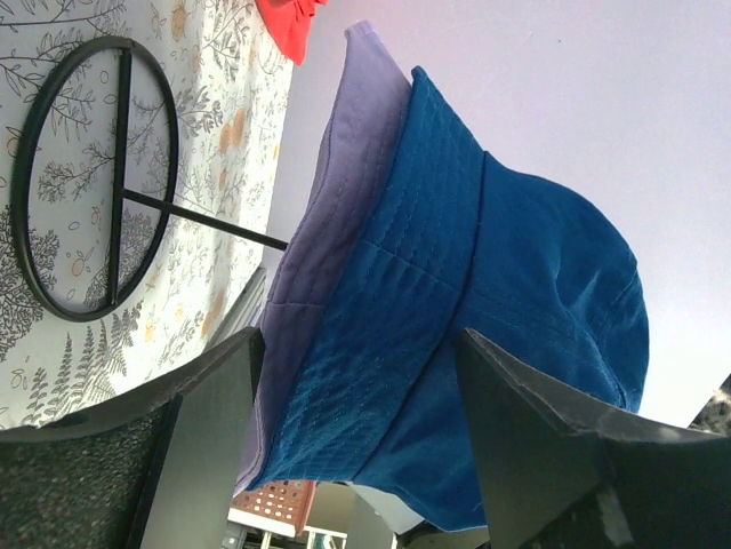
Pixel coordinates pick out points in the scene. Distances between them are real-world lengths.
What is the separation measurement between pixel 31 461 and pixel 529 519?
8.2cm

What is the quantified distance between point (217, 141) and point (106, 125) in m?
0.17

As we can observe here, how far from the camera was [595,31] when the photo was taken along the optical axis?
0.65 m

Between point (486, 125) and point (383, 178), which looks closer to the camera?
point (383, 178)

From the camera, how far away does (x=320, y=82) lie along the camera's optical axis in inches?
26.94

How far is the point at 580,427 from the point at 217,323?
0.52m

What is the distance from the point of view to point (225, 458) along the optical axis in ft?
0.36

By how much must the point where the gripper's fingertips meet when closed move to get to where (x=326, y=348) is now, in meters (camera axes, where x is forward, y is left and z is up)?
(-0.016, 0.009, -0.002)

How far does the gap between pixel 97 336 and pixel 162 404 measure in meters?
0.21

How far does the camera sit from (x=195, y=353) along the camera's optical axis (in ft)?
1.55

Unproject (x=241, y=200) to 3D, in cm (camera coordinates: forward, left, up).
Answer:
(51.5, 14.7, 9.2)

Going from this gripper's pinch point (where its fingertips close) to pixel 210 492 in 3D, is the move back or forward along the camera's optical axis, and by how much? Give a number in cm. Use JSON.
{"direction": "back", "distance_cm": 4.9}

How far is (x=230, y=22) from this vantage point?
34.5 centimetres

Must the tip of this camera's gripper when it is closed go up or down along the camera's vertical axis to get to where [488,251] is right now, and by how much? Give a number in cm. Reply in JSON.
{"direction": "up", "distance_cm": 2.8}

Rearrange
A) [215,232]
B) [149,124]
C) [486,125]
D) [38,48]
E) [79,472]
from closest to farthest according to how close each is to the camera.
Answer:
[79,472] < [38,48] < [149,124] < [215,232] < [486,125]

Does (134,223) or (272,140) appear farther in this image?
(272,140)

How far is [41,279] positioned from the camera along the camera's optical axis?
7.57 inches

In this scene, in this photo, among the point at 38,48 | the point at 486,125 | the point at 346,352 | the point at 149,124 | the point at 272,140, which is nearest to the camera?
the point at 346,352

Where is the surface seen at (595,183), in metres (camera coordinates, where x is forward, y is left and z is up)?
(0.737, -0.380, 0.161)

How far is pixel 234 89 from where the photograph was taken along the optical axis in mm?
398

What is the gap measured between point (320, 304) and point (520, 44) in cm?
68.1

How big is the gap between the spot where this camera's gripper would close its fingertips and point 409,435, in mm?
40

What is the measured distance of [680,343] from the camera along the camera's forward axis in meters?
0.85

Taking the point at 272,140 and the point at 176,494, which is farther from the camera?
the point at 272,140

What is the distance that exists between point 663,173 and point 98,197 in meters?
0.81

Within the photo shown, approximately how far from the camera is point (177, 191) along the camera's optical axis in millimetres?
322

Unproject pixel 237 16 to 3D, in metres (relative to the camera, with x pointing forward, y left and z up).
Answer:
(0.357, 0.107, 0.214)
